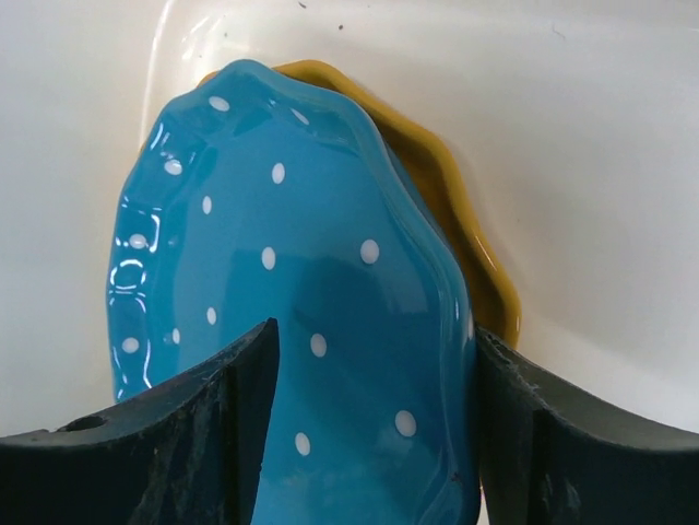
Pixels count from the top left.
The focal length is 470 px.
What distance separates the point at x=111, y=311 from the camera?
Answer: 9.0 in.
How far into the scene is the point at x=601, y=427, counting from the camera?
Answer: 2.7 in.
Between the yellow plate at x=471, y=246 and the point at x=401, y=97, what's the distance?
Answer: 2.3 in.
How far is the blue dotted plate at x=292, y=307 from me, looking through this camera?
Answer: 6.4 in.
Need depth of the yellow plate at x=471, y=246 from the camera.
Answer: 6.1 in.
